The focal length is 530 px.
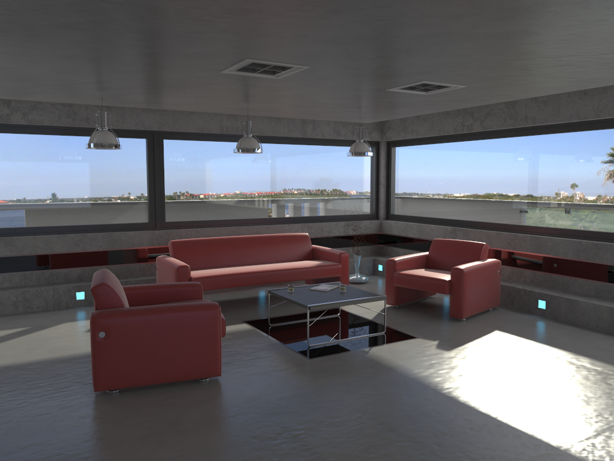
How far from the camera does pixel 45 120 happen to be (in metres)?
7.17

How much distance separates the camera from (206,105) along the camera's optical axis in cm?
662

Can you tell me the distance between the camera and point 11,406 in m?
4.06

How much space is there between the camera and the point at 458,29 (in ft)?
10.7

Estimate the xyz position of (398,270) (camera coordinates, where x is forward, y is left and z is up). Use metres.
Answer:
(7.13, -1.23, -0.53)

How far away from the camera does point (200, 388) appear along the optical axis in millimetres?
4402

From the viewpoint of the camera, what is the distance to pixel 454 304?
21.3 ft

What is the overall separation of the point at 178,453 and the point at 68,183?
5302 millimetres

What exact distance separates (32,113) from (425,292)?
5.91 m

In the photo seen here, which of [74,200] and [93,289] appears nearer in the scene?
[93,289]

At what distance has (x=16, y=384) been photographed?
4492mm

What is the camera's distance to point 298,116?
7.73m

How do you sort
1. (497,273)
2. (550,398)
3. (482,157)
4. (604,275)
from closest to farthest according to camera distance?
1. (550,398)
2. (604,275)
3. (497,273)
4. (482,157)

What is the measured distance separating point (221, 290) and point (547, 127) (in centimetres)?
525

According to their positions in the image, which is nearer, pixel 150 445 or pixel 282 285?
pixel 150 445

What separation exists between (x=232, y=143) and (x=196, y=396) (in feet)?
17.2

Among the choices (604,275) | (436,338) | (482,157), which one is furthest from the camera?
(482,157)

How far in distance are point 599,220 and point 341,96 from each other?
362 cm

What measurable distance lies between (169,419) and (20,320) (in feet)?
12.2

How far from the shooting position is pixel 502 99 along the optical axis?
613 cm

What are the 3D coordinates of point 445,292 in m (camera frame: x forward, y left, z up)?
(6.49, -1.70, -0.75)

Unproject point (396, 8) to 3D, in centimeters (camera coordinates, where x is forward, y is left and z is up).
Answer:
(289, -48, 120)
